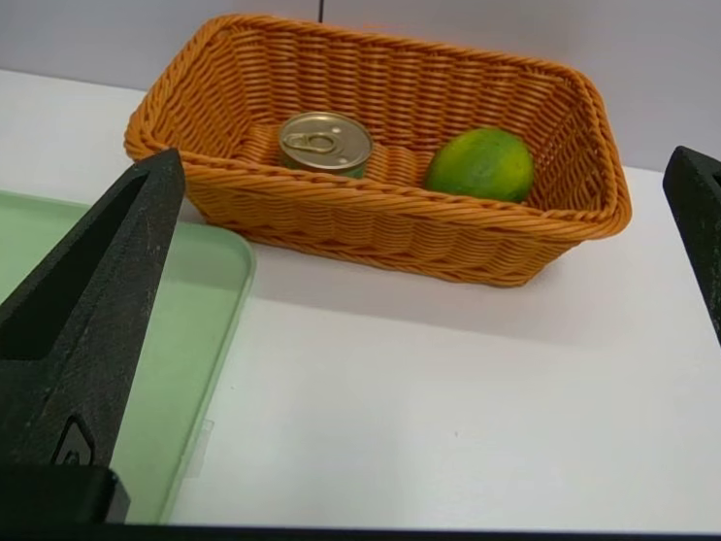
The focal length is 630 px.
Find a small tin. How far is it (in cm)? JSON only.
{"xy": [325, 142], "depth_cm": 44.6}
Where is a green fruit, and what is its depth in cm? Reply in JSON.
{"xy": [481, 165], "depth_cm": 40.8}
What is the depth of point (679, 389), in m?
0.39
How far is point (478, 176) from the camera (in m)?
0.41
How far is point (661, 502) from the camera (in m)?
0.33
